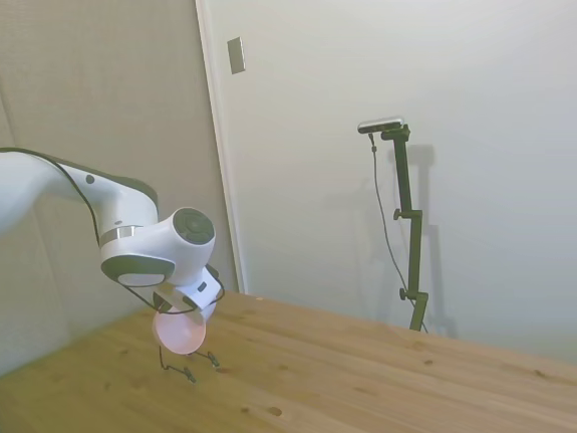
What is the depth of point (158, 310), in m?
0.85
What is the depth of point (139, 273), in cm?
59.4
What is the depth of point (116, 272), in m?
0.59
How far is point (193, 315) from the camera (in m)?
0.77
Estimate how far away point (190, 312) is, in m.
0.77
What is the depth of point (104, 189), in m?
0.62
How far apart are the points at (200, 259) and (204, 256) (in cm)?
0.8
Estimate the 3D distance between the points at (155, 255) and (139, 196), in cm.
11.2
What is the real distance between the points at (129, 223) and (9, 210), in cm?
18.1
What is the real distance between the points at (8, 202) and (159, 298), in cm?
40.7
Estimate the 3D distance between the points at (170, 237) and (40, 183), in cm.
18.5
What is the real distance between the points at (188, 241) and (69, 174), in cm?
19.4
